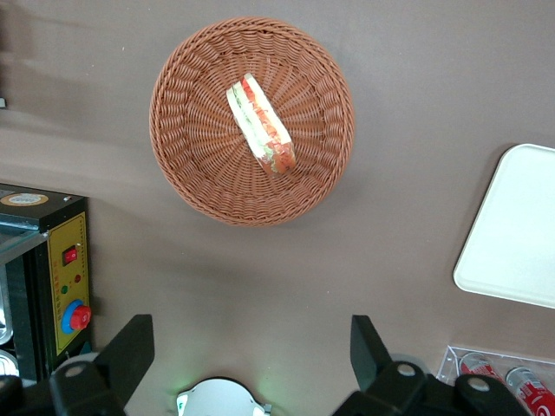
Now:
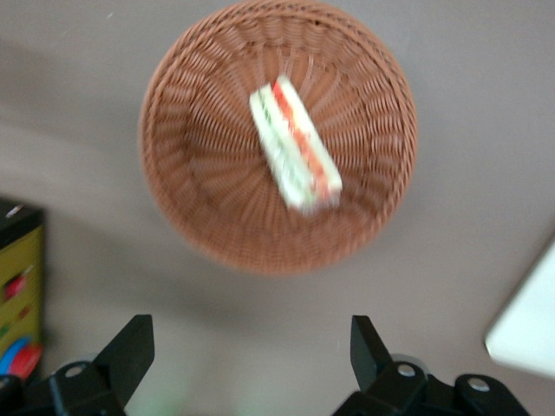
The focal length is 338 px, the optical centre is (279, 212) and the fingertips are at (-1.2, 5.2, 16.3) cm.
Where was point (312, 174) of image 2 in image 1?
[269, 135]
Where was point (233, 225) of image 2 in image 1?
[227, 192]
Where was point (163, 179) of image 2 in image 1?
[170, 160]
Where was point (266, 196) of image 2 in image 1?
[249, 166]
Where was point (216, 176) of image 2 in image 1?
[210, 155]
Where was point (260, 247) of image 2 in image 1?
[249, 206]
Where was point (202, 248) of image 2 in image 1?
[204, 211]
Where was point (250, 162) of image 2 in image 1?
[233, 142]
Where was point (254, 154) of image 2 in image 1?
[235, 135]
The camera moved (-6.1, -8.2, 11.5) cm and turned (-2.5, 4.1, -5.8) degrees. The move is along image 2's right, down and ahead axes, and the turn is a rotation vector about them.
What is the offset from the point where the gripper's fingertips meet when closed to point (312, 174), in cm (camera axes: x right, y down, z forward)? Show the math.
Same point in image 1: (269, 135)
Lens distortion: small
Corrected for the turn = (269, 135) rotated by (2.5, -4.1, 5.8) degrees = (253, 117)
Parallax in x = 253 − 312 = -59 px
Pixels from centre = 253 − 279 = -26 px
Depth = (focal length × move right − pixels from centre × move ahead) ÷ parallax = (338 × (-6.1) − (-26) × 11.5) ÷ (-59) = (-2061.8 − (-299)) ÷ (-59) = -1762.8 ÷ (-59) = 29.9 cm
Right of the camera = (x − centre x) × depth ÷ focal length = (312 − 279) × 29.9 ÷ 338 = 2.9 cm
Down from the camera = (y − centre y) × depth ÷ focal length = (174 − 212) × 29.9 ÷ 338 = -3.4 cm
Offset = (right, down, depth) − fingertips = (2.9, -3.4, 29.9) − (-1.2, 5.2, 16.3) = (4.1, -8.6, 13.6) cm
Between the fingers? no
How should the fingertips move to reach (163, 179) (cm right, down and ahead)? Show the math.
Same point in image 1: (170, 160)
Lens distortion: small
Corrected for the turn = (170, 160) rotated by (2.5, -4.1, 5.8) degrees = (148, 131)
Parallax in y = 131 − 179 = -48 px
Pixels from centre = 131 − 212 = -81 px
Depth = (focal length × move down − pixels from centre × move ahead) ÷ parallax = (338 × (-8.2) − (-81) × 11.5) ÷ (-48) = (-2771.6 − (-931.5)) ÷ (-48) = -1840.1 ÷ (-48) = 38.3 cm
Right of the camera ≈ -13.3 cm
Down from the camera ≈ -3.7 cm
Offset = (right, down, depth) − fingertips = (-13.3, -3.7, 38.3) − (-1.2, 5.2, 16.3) = (-12.1, -8.9, 22.0) cm
Between the fingers? no
